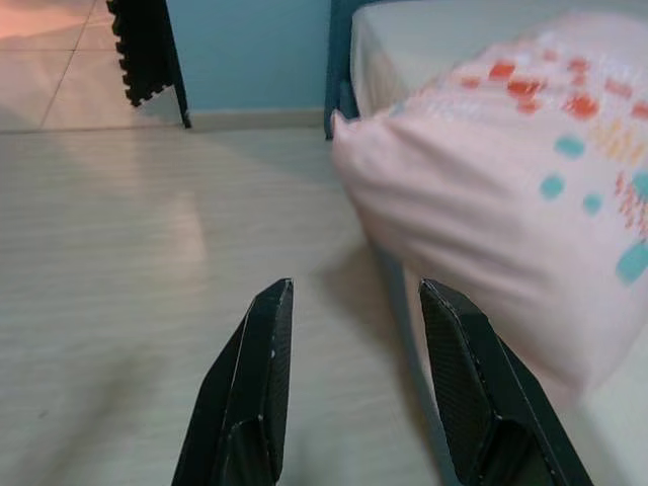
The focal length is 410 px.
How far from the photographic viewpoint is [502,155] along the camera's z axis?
35.7cm

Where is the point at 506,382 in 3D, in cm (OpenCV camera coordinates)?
(3.2, 2.6, 7.3)

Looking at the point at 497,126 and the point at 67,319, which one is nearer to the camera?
the point at 497,126

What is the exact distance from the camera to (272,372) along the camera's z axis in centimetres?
7.7

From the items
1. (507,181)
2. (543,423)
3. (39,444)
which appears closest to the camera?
(543,423)

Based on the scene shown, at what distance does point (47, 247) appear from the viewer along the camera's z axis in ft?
3.117

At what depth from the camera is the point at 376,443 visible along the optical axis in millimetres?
763

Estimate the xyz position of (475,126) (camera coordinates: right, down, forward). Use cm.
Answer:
(13.9, -10.4, 38.3)

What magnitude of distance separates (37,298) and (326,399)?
0.657 meters

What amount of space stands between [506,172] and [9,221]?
111.5 cm

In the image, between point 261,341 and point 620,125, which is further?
point 620,125

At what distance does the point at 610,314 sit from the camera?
0.319 metres

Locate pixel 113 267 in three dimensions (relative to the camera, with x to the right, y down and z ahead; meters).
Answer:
(-0.482, 0.068, 0.931)

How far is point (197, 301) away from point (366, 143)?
62.2 cm

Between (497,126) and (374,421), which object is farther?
(374,421)

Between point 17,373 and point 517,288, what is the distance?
3.090ft

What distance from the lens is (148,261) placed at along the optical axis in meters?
0.944

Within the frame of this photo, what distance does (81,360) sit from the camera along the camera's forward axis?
831 mm

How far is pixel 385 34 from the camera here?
32.87 inches

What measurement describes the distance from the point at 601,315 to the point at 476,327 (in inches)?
11.82

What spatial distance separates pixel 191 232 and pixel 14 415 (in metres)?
0.496

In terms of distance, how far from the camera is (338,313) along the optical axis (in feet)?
2.946

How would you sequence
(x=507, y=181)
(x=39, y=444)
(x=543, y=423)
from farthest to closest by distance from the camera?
1. (x=39, y=444)
2. (x=507, y=181)
3. (x=543, y=423)
